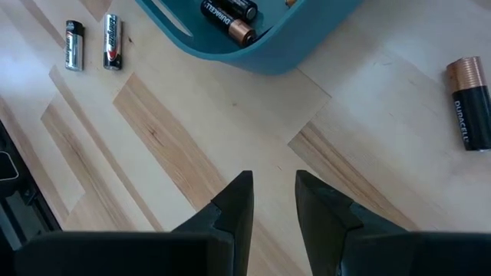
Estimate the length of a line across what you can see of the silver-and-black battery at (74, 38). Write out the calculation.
Physical size ≈ 5.0 cm
Opposite edges: (74, 21), (74, 70)
Size in the image = 70 - 21 = 49 px
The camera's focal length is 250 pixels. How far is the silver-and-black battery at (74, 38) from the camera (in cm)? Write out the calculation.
Distance = focal length * physical size / size in the image = 250 * 5.0 / 49 = 25.5 cm
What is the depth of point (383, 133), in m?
0.153
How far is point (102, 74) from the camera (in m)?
0.248
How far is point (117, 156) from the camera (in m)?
0.236
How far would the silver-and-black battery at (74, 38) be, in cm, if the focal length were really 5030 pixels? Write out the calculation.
Distance = focal length * physical size / size in the image = 5030 * 5.0 / 49 = 513.3 cm
